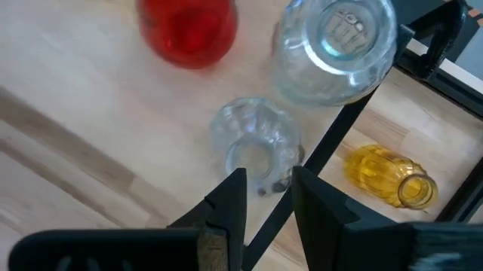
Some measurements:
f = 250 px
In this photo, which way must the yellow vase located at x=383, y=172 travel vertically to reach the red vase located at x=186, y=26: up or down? up
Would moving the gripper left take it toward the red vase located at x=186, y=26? yes
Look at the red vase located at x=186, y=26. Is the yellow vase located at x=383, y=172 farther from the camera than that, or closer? farther
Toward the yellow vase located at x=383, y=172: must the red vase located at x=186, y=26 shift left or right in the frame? right
